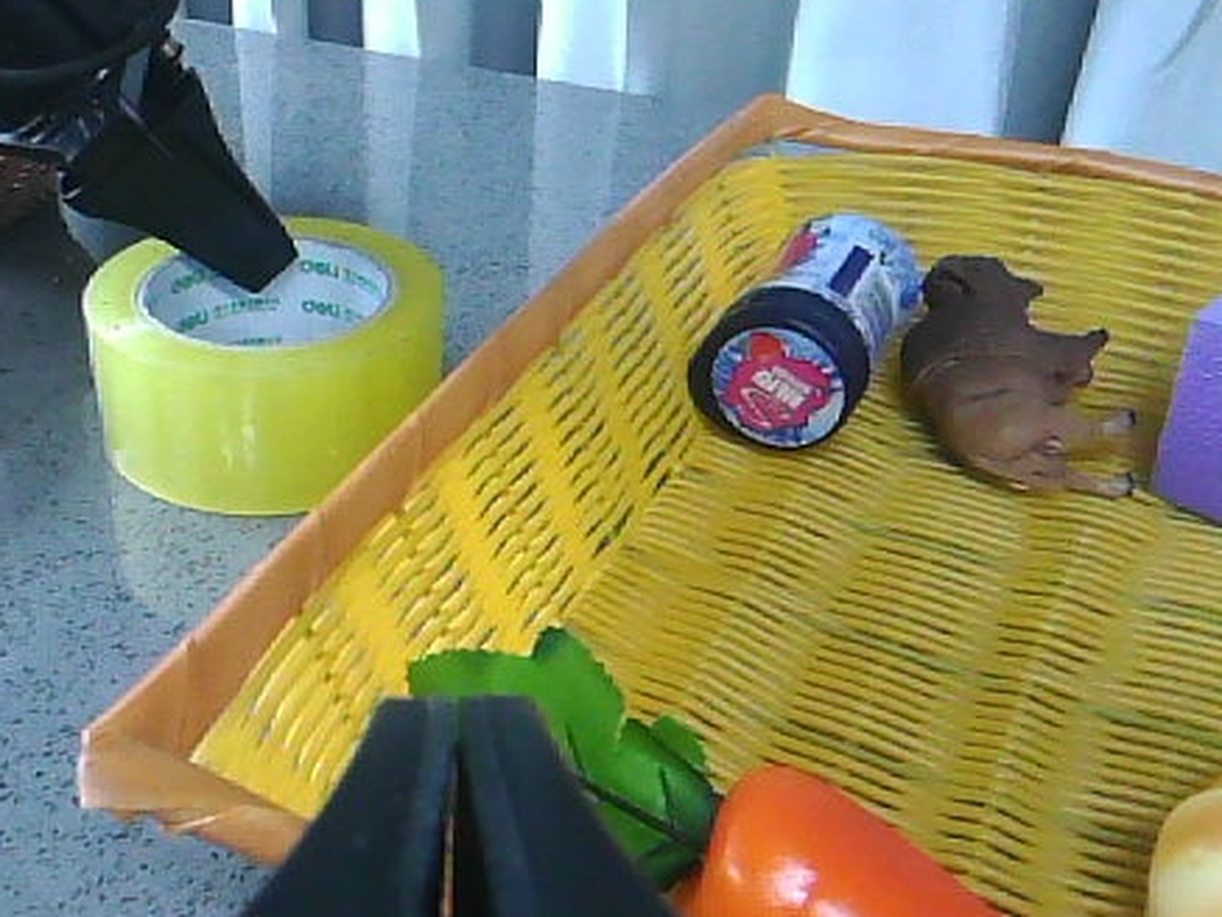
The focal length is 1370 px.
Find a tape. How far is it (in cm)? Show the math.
Position in the image: (241, 398)
Edges: (98, 394), (439, 344)
Apparent size = √((439 − 98)² + (394 − 344)²) = 345 px
Real size ≈ 10.3 cm
Depth = focal length × real size ÷ apparent size = 1370 × 10.3 ÷ 345 = 40.9 cm
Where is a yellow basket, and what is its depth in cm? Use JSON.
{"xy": [1016, 669], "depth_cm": 34.5}
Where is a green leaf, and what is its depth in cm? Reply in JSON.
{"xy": [644, 775], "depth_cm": 26.4}
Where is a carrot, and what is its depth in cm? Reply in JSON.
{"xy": [812, 898], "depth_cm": 23.2}
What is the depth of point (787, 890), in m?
0.234
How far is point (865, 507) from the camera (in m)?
0.398
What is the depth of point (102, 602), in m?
0.375
